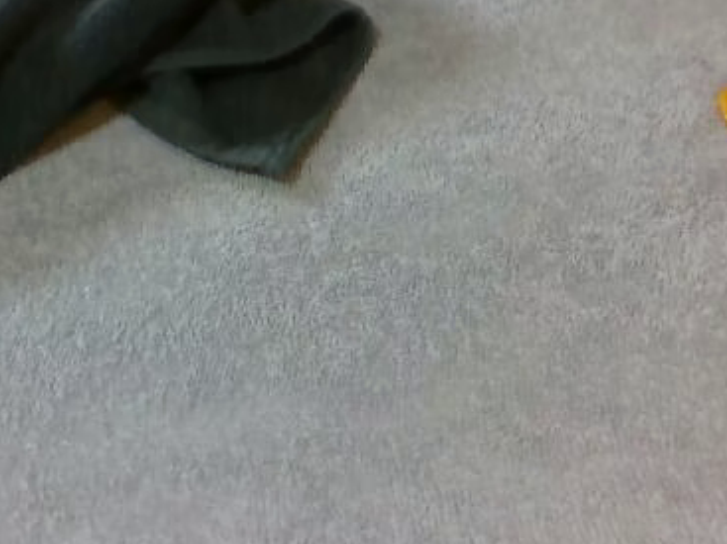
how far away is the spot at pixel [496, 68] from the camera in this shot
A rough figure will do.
470 millimeters
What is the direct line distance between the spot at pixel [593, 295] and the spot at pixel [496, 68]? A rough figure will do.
117 millimeters
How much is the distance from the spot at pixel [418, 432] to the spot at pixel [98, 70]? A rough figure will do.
201 millimeters
